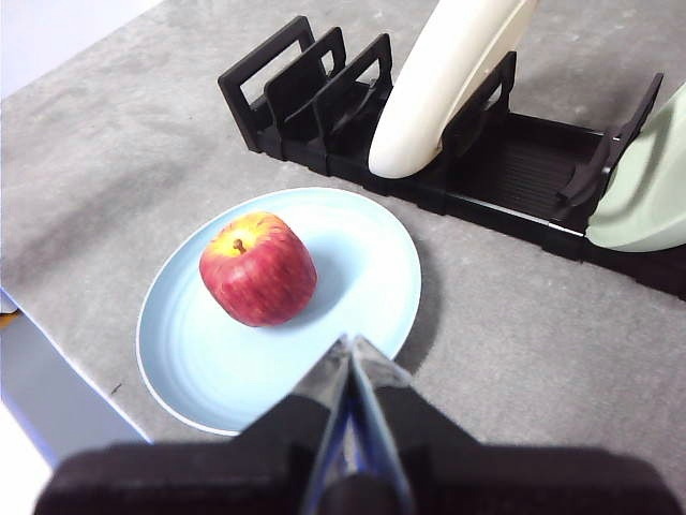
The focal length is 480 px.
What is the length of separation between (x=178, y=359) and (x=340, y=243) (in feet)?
0.469

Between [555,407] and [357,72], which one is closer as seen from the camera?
[555,407]

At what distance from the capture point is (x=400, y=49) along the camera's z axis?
0.553 metres

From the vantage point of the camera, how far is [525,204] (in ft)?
1.191

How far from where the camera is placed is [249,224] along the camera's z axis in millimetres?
316

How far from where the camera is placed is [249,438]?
7.8 centimetres

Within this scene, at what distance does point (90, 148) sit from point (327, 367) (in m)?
0.552

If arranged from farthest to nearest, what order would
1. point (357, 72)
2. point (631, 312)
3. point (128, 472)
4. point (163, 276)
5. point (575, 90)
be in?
point (575, 90) > point (357, 72) > point (163, 276) > point (631, 312) > point (128, 472)

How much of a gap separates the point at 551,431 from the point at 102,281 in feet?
1.178

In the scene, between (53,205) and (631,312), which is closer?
(631,312)

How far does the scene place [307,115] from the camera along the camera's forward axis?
46.8cm

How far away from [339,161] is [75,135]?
362 millimetres

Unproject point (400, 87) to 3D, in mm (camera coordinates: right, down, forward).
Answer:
(26, -90, 259)

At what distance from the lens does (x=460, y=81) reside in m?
0.273

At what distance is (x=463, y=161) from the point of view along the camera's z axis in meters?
0.390

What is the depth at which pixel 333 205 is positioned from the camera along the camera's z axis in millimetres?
386

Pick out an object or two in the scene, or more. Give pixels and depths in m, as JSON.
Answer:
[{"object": "cream-white plate", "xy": [450, 76], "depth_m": 0.264}, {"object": "red apple", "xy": [256, 268], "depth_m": 0.292}, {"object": "sage-green plate", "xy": [647, 181], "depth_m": 0.337}, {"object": "plate rack", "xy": [321, 98], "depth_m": 0.386}, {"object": "blue plate", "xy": [354, 268], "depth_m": 0.355}]

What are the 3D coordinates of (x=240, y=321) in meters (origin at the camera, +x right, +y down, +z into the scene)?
(-0.072, 0.043, 0.316)
